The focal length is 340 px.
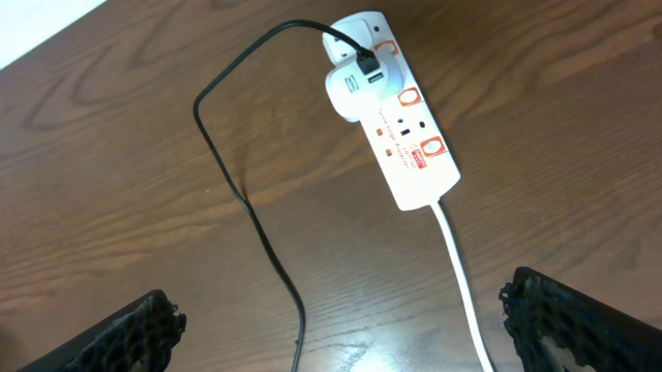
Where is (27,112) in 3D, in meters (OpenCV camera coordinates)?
(-0.432, -0.104, 0.478)

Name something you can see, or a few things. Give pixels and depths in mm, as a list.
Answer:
- socket (411,140): 324 mm
- white adapter (356,92): 303 mm

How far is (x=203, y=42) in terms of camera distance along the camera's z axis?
411 millimetres

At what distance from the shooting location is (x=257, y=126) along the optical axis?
0.39m

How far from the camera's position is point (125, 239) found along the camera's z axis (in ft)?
1.40

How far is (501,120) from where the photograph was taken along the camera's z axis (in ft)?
1.06

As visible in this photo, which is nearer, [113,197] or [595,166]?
[595,166]

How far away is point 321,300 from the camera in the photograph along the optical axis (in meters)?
0.36

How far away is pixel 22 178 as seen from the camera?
0.47 m

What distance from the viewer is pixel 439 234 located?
33.2cm

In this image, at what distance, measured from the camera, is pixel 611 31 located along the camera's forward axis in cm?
30.4

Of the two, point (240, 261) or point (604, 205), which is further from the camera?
point (240, 261)

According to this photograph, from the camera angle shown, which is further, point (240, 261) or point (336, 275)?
point (240, 261)

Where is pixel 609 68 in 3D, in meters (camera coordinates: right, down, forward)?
(0.257, -0.105, 0.303)

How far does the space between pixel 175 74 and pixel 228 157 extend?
0.13 meters

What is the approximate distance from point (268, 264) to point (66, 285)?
29.7 centimetres

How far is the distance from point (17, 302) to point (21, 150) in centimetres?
21.5

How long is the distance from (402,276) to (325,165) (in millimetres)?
140
